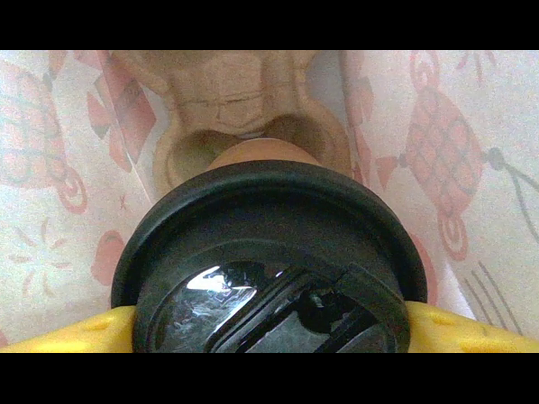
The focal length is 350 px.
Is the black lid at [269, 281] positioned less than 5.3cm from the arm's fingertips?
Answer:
Yes
